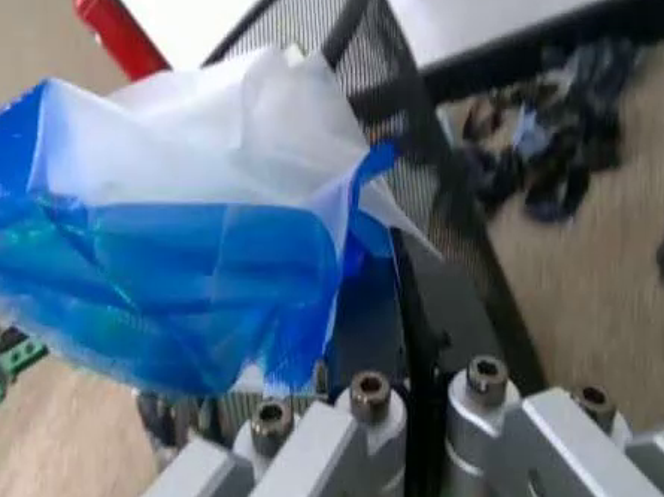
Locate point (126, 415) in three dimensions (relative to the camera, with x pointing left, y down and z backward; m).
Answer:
(0.368, 0.224, -0.870)

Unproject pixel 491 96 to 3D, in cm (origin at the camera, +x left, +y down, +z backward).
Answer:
(-19.7, -14.1, -59.6)

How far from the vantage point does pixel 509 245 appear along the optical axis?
0.464 meters

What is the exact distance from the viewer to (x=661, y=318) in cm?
33.4

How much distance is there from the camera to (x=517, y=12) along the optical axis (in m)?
0.529

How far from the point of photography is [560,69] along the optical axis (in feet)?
1.708

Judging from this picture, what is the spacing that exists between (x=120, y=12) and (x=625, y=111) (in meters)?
0.946

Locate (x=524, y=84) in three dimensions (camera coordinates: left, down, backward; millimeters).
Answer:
(-225, -144, -562)

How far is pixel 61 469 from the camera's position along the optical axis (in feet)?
3.078

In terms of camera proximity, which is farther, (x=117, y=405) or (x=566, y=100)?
(x=117, y=405)

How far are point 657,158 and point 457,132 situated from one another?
244 mm

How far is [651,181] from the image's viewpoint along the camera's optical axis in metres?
0.395

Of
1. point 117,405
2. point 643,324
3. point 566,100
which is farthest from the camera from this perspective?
point 117,405

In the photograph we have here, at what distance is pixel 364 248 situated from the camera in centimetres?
12.7

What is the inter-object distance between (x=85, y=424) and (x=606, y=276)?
957 mm

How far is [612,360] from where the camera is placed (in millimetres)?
343

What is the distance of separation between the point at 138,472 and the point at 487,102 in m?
0.645

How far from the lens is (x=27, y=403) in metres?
1.298

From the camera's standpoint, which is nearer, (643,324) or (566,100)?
(643,324)

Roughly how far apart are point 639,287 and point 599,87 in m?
0.185

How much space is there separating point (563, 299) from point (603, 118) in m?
0.148

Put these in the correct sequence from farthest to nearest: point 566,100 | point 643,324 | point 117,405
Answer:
point 117,405 > point 566,100 > point 643,324
